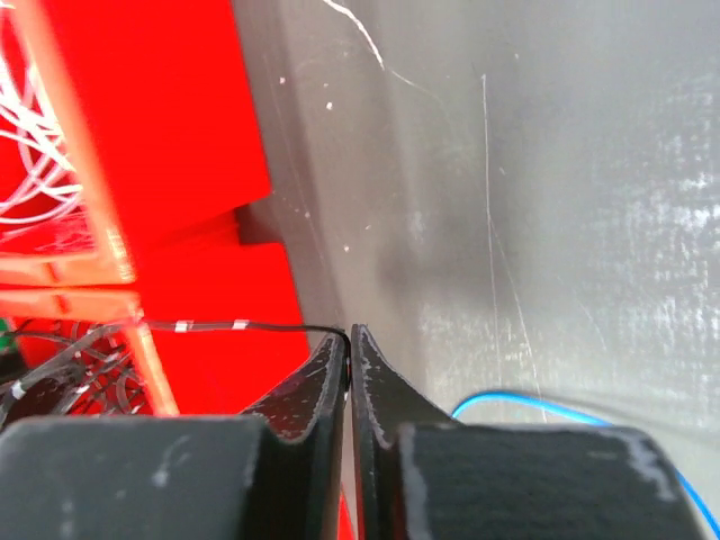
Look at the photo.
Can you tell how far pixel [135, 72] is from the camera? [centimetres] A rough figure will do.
13 cm.

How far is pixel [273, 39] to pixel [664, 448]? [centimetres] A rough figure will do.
19 cm.

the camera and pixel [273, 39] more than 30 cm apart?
Nope.

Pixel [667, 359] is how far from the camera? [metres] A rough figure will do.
0.14 m.

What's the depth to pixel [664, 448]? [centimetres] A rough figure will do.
15 cm.

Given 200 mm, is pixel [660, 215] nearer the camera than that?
Yep.

